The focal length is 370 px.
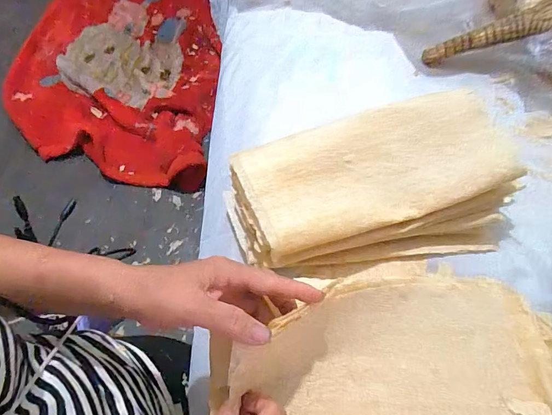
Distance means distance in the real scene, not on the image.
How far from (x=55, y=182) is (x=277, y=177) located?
1.069 m

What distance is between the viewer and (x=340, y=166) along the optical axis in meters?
0.433

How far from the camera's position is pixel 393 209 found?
17.14 inches

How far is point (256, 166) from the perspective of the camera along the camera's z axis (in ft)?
1.358

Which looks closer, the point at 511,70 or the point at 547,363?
the point at 547,363

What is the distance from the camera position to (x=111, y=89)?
1322mm

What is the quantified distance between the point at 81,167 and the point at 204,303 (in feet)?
3.711

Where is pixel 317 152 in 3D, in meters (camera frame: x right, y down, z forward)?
(0.043, -0.062, 0.426)

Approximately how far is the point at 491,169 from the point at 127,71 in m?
1.322

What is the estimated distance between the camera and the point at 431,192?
0.440 meters

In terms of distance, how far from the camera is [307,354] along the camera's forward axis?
0.352 m

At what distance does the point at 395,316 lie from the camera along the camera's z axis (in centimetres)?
38.1

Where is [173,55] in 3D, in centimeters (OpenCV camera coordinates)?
(-40.9, -60.2, 142.0)

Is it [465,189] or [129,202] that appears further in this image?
[129,202]

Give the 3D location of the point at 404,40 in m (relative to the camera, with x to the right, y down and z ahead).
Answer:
(0.222, -0.297, 0.694)

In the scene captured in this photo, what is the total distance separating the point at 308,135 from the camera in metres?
0.435

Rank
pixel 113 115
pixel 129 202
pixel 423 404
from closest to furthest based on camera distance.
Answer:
pixel 423 404, pixel 129 202, pixel 113 115

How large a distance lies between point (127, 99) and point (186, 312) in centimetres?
125.9

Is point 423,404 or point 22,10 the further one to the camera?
point 22,10

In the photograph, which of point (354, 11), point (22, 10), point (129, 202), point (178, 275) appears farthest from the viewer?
point (22, 10)

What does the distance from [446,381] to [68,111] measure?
4.575ft

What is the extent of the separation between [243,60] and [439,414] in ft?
1.817

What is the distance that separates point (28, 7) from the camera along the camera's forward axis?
1.608 m
